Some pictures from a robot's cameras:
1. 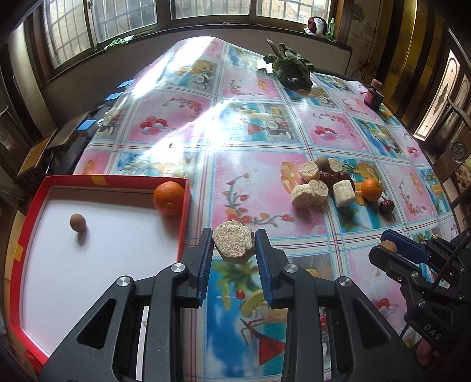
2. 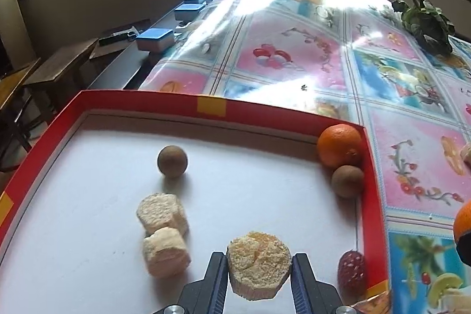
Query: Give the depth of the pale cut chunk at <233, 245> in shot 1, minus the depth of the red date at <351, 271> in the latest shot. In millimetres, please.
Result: -35 millimeters.
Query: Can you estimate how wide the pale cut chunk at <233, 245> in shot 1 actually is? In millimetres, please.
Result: 25 millimeters.
